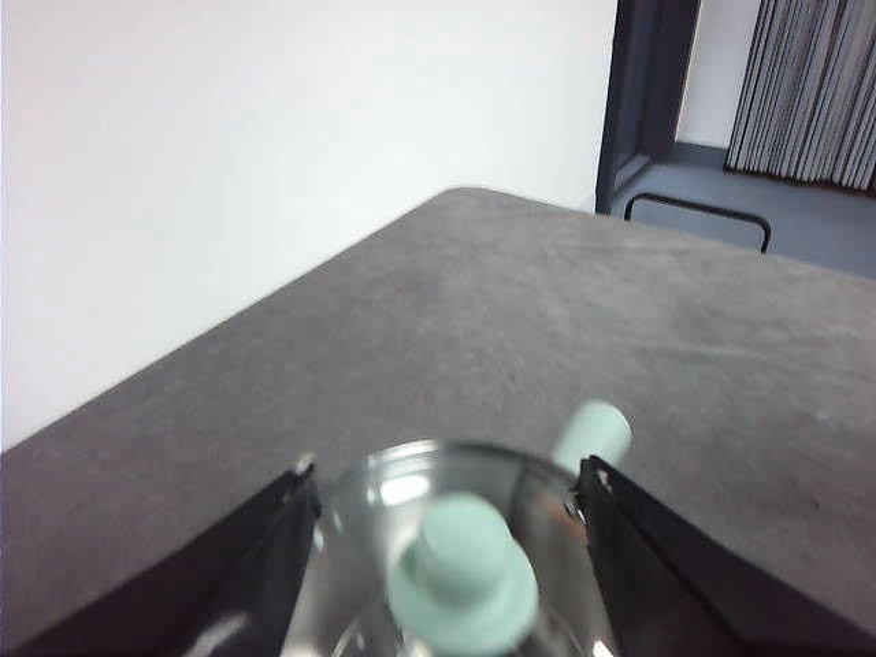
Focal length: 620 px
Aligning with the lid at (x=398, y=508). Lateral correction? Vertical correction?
2.3 cm left, then 10.0 cm down

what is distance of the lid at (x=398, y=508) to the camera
27.6 cm

